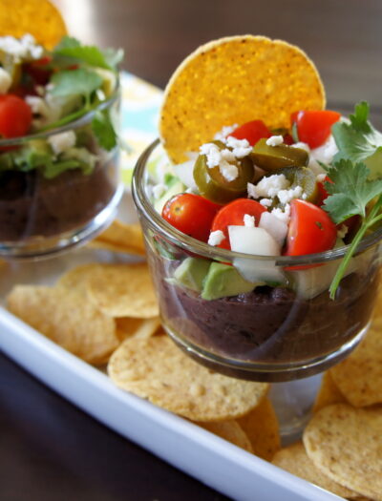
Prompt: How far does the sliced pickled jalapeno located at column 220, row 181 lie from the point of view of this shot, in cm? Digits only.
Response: 33.0

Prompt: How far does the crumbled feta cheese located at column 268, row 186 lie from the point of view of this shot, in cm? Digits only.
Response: 33.0

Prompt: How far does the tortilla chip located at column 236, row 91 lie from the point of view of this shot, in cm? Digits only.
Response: 37.2

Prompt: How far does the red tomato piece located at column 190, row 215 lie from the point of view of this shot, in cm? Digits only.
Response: 33.1

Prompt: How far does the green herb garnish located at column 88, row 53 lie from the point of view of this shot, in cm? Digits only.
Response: 43.8

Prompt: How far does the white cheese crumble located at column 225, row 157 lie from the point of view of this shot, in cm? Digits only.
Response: 33.5

